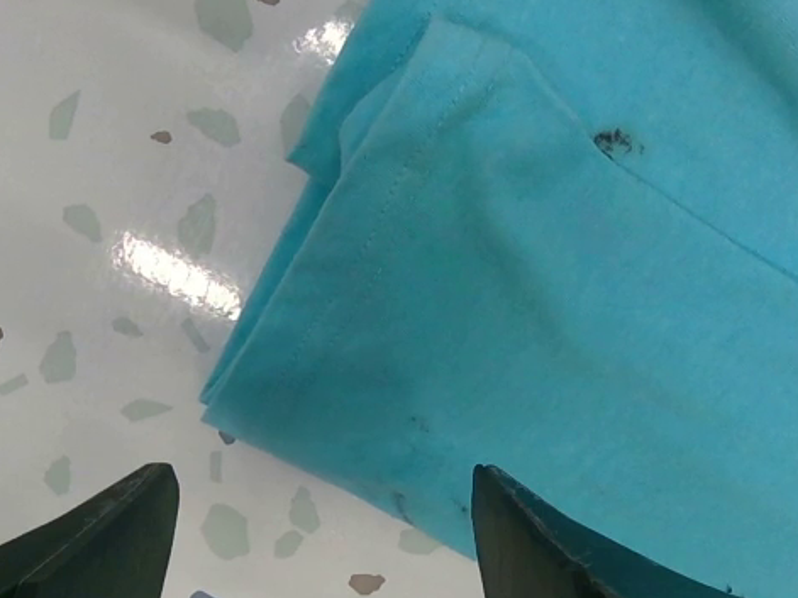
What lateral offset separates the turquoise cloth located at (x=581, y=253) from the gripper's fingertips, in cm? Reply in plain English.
I need to move sideways to line up with the turquoise cloth, and the move is 6.6 cm right.
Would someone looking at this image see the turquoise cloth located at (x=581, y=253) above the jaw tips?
Yes.
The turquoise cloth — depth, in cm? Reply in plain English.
The turquoise cloth lies at roughly 16.9 cm from the camera.
